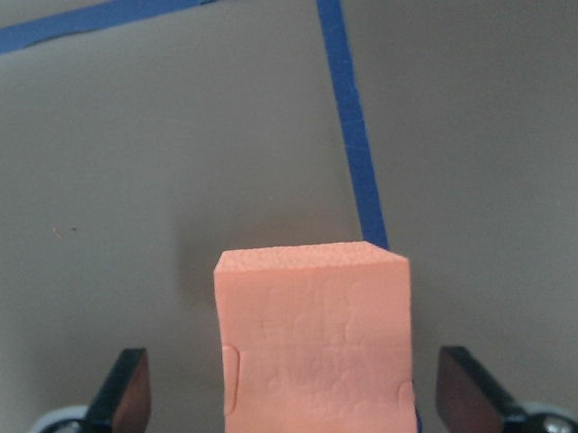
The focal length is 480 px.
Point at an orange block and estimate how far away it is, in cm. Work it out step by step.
Position in the image: (316, 316)
Edges: (223, 360), (410, 346)
Size in pixels = √((410 − 223)² + (360 − 346)²) = 188 px
True size ≈ 5.6 cm
Depth = focal length × true size / size in pixels = 480 × 5.6 / 188 = 14.3 cm
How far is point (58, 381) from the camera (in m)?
0.205
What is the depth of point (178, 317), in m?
0.203
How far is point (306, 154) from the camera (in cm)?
19.7
